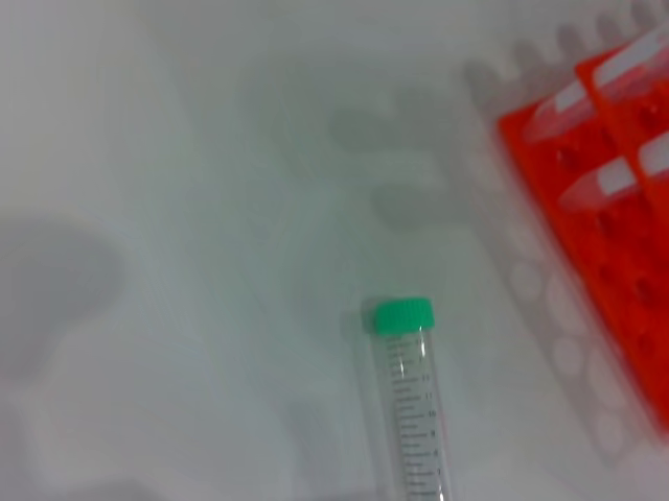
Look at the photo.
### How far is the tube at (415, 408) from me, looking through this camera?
around 21.6 centimetres

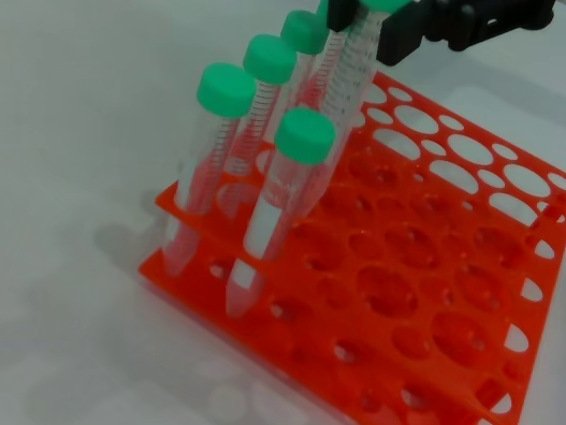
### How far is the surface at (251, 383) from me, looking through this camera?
around 28.3 centimetres

